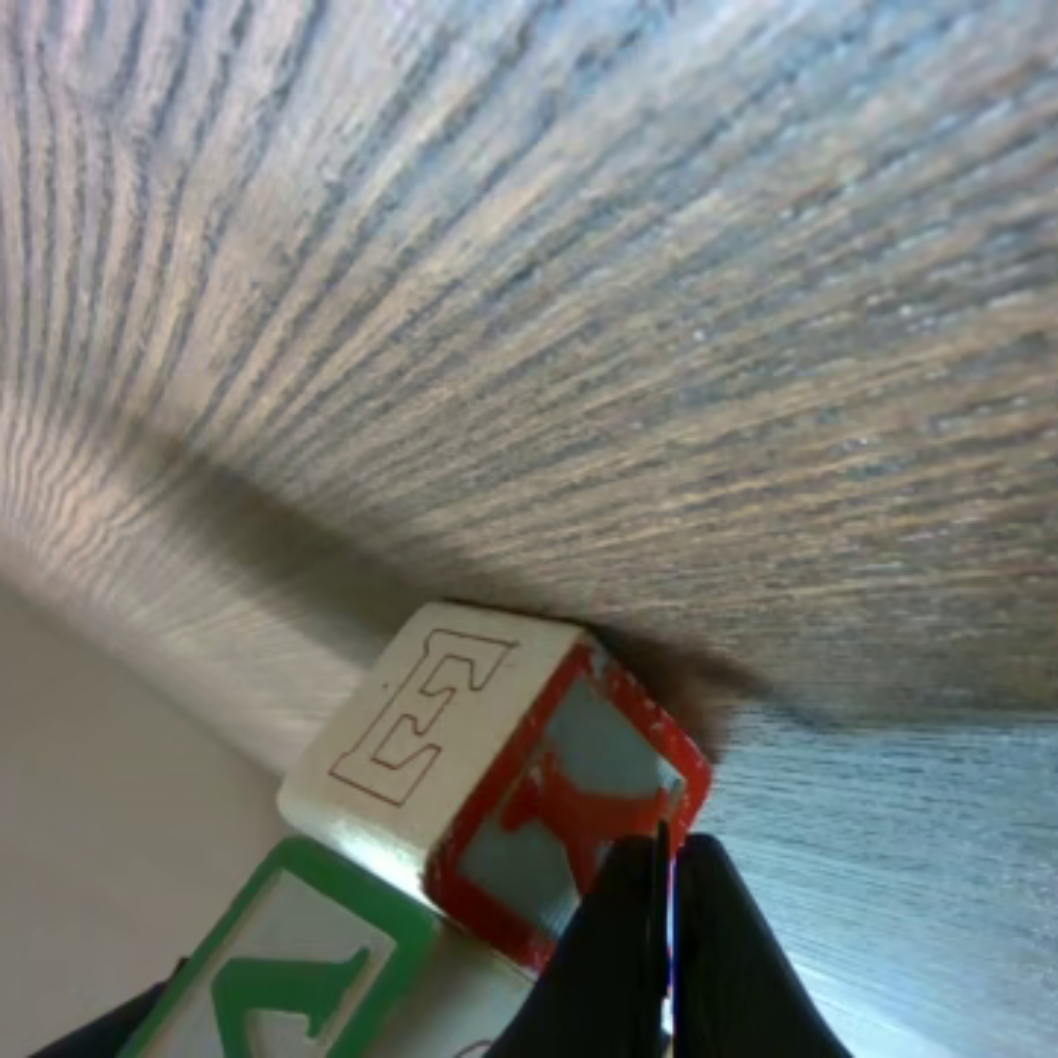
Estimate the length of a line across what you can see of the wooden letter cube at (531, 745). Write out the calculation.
True span ≈ 2.9 cm
Opposite edges: (414, 894), (604, 653)
Span in pixels = √((604 − 414)² + (894 − 653)²) = 307 px
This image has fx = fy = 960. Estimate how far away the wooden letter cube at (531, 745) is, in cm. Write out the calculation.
Depth = focal length × true span ÷ span in pixels = 960 × 2.9 ÷ 307 = 9.1 cm
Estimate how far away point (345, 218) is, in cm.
6.3
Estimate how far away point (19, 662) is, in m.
0.57
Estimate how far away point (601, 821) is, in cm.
9.8
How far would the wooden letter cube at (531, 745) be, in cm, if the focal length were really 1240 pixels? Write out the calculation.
Depth = focal length × true span ÷ span in pixels = 1240 × 2.9 ÷ 307 = 11.7 cm
